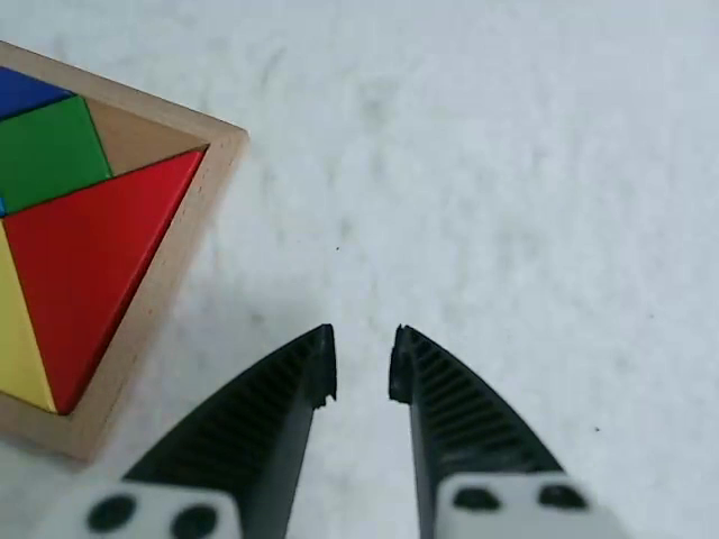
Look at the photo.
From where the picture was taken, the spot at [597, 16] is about 9in away.
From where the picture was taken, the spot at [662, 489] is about 6in away.
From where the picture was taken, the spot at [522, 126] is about 8in away.
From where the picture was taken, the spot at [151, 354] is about 7in away.
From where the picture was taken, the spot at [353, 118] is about 8in away.
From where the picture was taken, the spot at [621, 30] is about 9in away.
